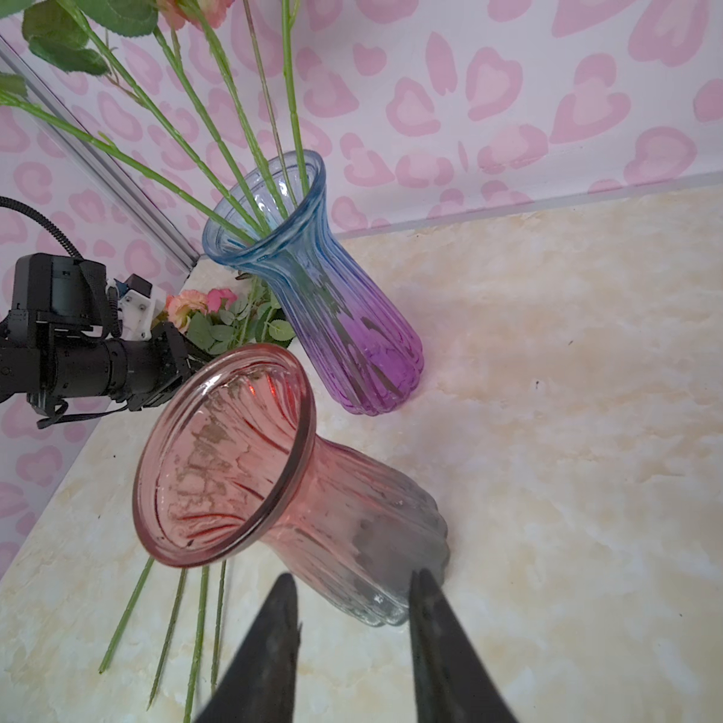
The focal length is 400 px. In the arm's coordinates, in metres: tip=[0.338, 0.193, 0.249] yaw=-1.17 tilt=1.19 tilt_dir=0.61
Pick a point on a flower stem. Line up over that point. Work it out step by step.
Flower stem: at (143, 576)
Going straight down, the gripper lands at: (517, 665)
Offset right in the picture: about -0.374 m
Offset up in the picture: about 0.089 m
Picture right, in the arm's axes = (cos(yaw), sin(yaw)) = (cos(-1.17), sin(-1.17)) = (0.390, -0.921)
Picture up, in the arm's axes = (-sin(yaw), cos(yaw)) = (0.921, 0.390)
Move = offset right * picture right + offset up * picture up = -0.374 * (0.390, -0.921) + 0.089 * (0.921, 0.390) = (-0.064, 0.379) m
Target = tip + move = (0.338, 0.193) + (-0.064, 0.379) = (0.274, 0.572) m
Distance to move = sqrt((-0.064)^2 + 0.379^2) = 0.384 m
Lined up before the move (within 0.02 m)? 0.384 >= 0.02, so no
